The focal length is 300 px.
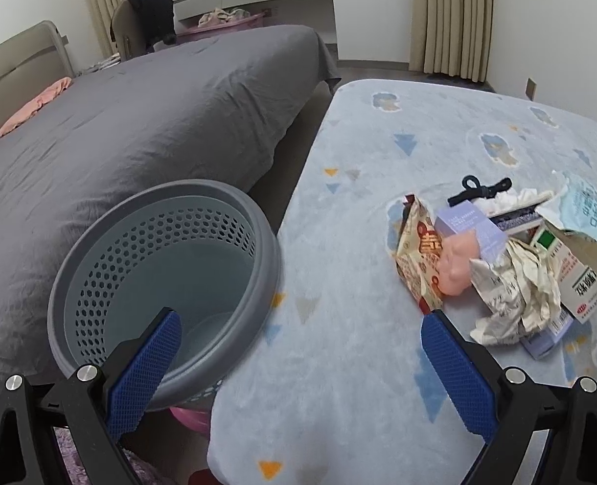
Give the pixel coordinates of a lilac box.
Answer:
(475, 223)

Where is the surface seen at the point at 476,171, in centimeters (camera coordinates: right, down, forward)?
(22.2, -8.7, 32.0)

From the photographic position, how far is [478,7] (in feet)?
3.70

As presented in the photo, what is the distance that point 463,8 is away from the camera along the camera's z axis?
1193 millimetres

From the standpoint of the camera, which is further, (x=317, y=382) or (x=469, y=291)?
(x=469, y=291)

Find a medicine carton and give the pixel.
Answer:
(588, 286)

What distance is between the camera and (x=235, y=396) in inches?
7.50

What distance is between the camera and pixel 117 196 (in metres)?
0.40

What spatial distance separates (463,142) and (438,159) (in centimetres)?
7.0

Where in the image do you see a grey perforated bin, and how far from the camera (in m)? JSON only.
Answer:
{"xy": [165, 286], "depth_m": 0.421}

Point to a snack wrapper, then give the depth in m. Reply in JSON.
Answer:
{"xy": [417, 252], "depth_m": 0.237}

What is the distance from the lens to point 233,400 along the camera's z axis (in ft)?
0.62

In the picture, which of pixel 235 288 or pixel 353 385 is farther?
pixel 235 288

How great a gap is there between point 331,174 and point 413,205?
0.12 metres

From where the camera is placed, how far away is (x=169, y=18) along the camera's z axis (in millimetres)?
1509

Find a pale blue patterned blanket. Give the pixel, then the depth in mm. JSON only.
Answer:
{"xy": [351, 340], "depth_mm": 211}

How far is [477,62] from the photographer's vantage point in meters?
1.41

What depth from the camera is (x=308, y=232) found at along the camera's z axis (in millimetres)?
286

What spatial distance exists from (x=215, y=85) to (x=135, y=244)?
1.396 ft

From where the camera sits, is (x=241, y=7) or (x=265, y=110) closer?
(x=265, y=110)

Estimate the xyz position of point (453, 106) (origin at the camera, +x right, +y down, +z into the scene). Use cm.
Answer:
(27.4, -23.7, 44.0)

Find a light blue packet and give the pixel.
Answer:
(584, 213)

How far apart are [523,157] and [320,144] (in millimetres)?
300
